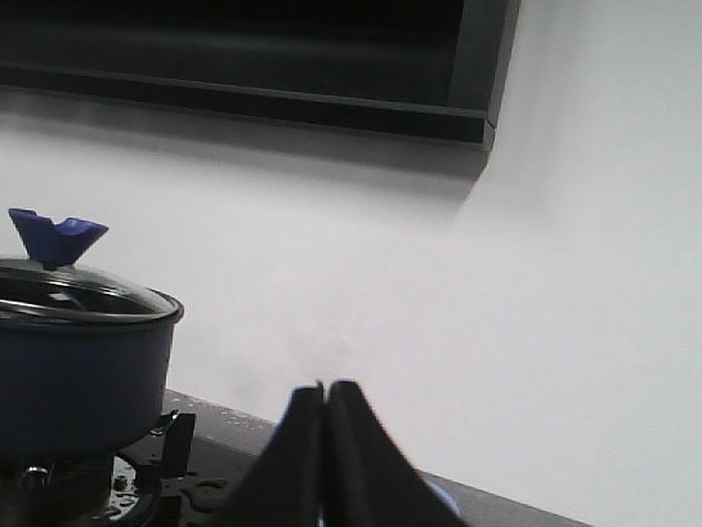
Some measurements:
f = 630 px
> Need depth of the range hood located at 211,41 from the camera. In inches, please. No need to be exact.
25
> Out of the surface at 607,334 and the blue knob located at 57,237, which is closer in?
blue knob located at 57,237
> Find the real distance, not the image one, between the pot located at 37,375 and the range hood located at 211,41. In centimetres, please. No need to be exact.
40
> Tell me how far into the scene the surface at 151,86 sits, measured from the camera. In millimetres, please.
619
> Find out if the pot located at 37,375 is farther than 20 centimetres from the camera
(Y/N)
Y
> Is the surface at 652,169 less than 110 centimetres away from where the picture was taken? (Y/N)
Y
